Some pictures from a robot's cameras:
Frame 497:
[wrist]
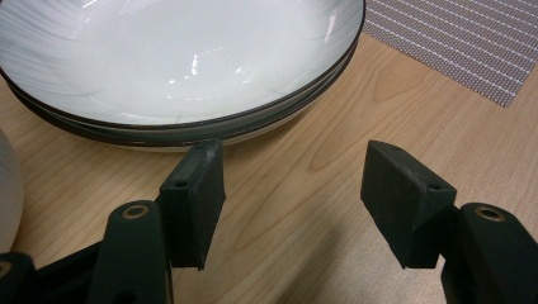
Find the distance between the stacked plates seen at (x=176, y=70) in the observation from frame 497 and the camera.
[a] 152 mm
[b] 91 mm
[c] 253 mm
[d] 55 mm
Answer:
a
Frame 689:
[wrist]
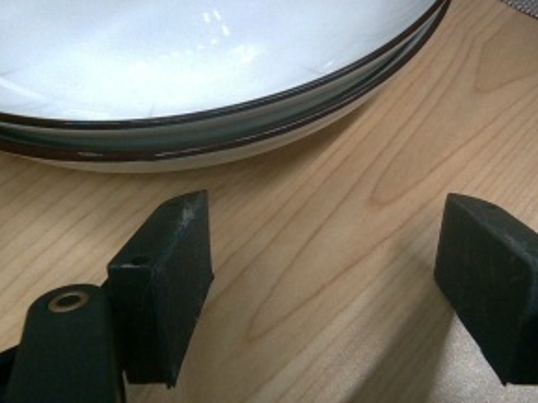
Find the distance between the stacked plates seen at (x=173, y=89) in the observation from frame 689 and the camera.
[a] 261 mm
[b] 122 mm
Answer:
b
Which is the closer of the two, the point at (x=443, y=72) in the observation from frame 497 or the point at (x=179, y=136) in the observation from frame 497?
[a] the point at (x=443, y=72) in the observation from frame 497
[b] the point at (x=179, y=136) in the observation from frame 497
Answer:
b
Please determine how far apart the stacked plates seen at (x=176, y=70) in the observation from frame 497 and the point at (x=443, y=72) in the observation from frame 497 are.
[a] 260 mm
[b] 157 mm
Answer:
b
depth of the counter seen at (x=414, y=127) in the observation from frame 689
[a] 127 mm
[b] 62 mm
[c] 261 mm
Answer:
a
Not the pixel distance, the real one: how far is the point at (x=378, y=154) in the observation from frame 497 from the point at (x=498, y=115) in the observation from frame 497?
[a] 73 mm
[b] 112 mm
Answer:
b
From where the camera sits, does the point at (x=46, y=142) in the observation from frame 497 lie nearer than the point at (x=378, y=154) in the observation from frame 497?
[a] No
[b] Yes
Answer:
a
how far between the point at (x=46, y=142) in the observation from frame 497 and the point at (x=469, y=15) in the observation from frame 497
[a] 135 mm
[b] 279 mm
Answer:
b
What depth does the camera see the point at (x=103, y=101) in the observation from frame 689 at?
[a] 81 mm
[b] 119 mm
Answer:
b
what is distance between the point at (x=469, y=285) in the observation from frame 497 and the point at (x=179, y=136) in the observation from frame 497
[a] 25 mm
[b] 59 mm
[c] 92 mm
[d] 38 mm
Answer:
c
